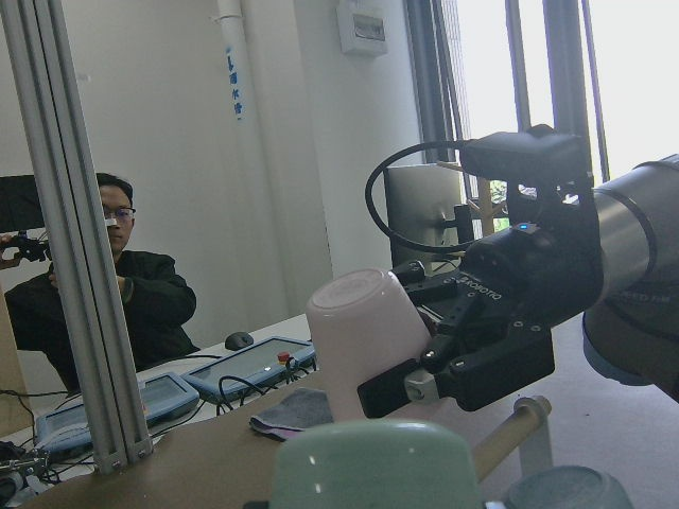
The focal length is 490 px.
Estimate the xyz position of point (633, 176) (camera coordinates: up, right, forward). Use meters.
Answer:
(0.056, 0.204, 0.342)

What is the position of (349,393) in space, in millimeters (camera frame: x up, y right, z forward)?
(-77, 5, 278)

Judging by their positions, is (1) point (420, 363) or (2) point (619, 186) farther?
(2) point (619, 186)

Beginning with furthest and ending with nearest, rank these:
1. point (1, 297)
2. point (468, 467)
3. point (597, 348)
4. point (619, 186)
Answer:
point (1, 297) > point (597, 348) > point (619, 186) > point (468, 467)

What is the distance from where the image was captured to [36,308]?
1.421 metres

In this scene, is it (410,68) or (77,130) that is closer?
(77,130)

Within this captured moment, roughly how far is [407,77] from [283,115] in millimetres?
957

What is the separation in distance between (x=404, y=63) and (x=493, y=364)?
3.141m

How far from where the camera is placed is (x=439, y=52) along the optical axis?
10.370 ft

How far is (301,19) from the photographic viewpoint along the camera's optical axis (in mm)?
2504

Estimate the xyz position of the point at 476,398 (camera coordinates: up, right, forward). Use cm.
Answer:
(-7.3, 7.0, 25.4)

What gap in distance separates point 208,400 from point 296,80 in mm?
1902

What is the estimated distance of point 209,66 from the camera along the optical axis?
2.858 meters

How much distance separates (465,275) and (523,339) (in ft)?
0.235

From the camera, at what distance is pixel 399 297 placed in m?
0.279

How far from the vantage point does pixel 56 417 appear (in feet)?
3.470

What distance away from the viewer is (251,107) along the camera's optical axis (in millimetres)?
2709

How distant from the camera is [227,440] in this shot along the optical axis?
2.192 ft

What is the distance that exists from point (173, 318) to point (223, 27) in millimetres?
1799

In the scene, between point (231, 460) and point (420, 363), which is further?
point (231, 460)

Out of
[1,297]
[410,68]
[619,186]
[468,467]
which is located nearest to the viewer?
[468,467]

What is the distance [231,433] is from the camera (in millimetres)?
688
